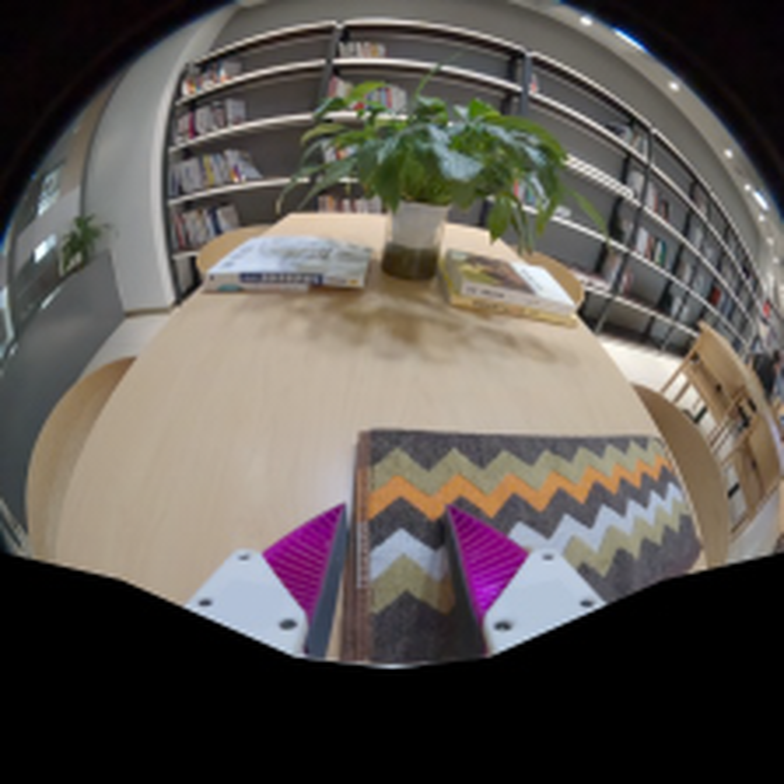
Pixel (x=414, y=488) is 1.6 centimeters above the table.
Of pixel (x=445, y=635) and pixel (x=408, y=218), pixel (x=408, y=218) is higher.
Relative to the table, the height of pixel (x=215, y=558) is 0.0 centimeters.
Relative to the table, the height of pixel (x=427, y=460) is 1.6 centimeters.
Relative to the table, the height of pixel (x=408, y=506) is 1.6 centimeters.
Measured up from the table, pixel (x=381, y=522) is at 1.6 centimeters.
